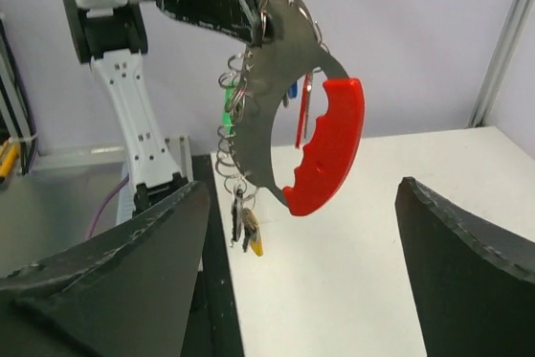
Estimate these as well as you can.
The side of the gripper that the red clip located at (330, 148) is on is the right.
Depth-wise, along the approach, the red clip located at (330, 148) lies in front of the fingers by 0.049 m.
